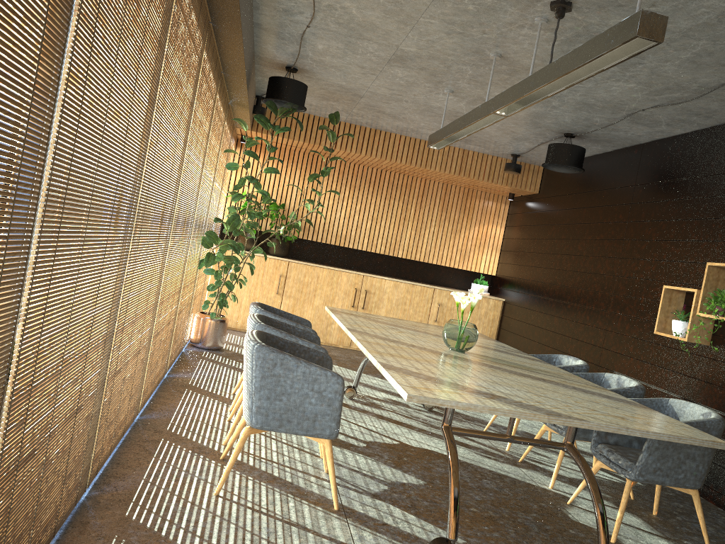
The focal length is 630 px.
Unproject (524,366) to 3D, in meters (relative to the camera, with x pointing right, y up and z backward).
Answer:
(1.29, -0.75, -4.97)

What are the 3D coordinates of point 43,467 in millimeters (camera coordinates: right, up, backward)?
(-1247, -765, -2454)

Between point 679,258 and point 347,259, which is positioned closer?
point 679,258

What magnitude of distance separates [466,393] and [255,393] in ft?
4.10

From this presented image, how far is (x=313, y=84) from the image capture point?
7697 millimetres

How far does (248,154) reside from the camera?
728 centimetres

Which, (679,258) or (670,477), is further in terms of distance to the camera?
(679,258)

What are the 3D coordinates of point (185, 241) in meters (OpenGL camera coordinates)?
(-1.64, 0.28, -5.82)

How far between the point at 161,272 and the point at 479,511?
9.30ft

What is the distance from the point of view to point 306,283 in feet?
33.2

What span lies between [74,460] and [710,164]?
6170 mm

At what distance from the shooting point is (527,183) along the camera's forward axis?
33.1ft

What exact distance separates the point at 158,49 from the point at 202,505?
2.47 m

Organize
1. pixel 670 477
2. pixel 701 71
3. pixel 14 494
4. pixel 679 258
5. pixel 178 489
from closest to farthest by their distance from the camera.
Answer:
pixel 14 494 → pixel 178 489 → pixel 670 477 → pixel 701 71 → pixel 679 258

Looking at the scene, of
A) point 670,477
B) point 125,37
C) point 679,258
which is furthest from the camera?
point 679,258

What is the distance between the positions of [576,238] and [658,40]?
225 inches

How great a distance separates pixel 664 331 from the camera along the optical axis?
6261 mm

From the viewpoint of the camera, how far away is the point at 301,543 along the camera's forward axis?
130 inches

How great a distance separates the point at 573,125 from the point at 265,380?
526 centimetres

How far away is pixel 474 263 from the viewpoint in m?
11.2

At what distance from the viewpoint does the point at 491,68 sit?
587cm

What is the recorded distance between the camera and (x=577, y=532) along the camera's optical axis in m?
4.20
